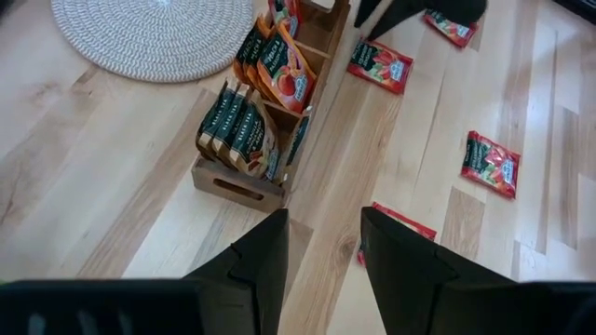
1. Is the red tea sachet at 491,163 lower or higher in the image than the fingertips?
higher
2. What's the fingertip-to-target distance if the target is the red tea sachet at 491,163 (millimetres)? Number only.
341
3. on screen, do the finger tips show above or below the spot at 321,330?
above
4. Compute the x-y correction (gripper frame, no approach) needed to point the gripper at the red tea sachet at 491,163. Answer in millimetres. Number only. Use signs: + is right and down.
(222, 61)
